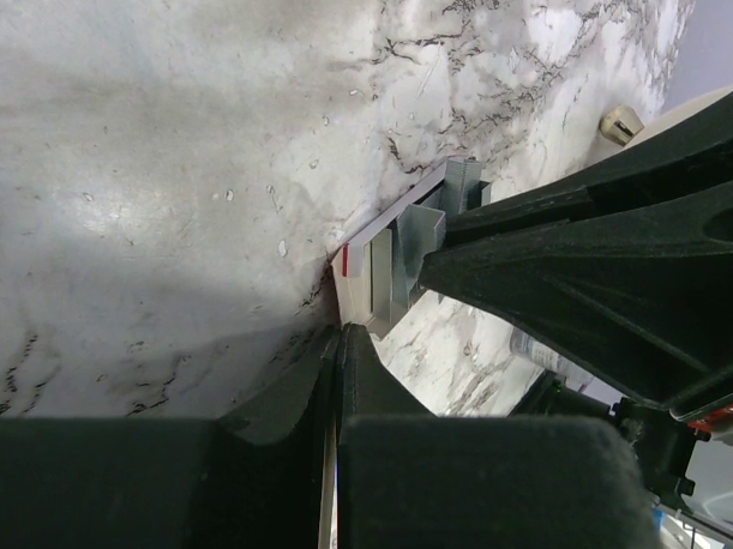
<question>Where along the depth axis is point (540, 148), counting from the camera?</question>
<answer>26.3 centimeters.</answer>
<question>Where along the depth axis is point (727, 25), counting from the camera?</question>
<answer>53.7 centimeters.</answer>
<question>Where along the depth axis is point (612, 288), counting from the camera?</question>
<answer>12.3 centimeters.</answer>
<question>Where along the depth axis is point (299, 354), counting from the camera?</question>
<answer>14.5 centimeters.</answer>
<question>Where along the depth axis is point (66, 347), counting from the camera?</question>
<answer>8.7 centimeters.</answer>
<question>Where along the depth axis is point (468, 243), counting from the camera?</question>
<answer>13.6 centimeters.</answer>
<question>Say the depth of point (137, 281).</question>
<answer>9.5 centimeters.</answer>
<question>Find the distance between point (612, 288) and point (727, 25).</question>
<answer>61.5 centimeters.</answer>
